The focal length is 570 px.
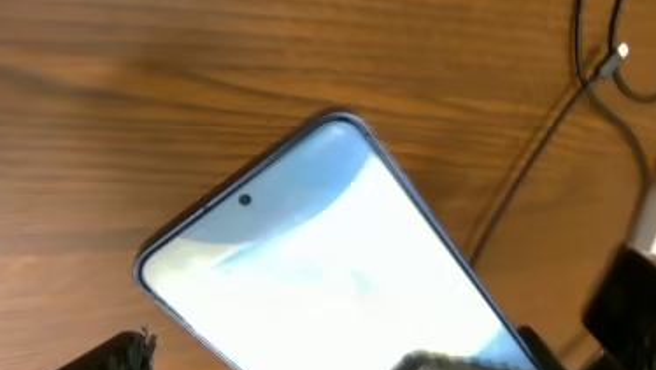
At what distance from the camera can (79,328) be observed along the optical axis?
0.264 meters

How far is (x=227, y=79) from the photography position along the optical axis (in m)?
0.251

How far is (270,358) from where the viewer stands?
0.172 metres

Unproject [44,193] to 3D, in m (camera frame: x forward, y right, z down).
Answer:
(0.232, -0.109, 0.003)

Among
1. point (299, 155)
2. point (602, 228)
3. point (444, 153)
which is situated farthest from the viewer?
point (602, 228)

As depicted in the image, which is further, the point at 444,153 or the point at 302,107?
the point at 444,153

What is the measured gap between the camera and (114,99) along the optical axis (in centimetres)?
23.0

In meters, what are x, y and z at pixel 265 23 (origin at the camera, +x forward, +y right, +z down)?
(0.249, -0.027, -0.070)

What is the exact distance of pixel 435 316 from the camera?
179 mm

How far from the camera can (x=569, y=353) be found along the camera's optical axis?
1.859 feet

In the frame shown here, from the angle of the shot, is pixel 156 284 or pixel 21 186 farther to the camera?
pixel 21 186

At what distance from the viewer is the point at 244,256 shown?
15.7 centimetres

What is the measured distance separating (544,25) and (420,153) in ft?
0.385

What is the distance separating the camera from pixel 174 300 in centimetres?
15.7

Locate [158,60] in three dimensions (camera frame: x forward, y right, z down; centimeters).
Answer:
(23.2, -6.7, -5.0)

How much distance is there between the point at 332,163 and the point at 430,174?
204 mm

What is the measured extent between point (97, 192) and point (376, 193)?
5.35 inches

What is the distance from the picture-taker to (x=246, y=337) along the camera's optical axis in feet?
0.549

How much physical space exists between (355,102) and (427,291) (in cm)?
14.0

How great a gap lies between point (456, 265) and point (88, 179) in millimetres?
152

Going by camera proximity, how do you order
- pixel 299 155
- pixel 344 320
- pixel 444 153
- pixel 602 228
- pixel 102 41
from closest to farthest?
pixel 299 155 → pixel 344 320 → pixel 102 41 → pixel 444 153 → pixel 602 228

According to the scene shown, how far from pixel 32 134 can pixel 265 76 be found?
9.5 centimetres

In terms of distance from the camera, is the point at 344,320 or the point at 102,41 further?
the point at 102,41
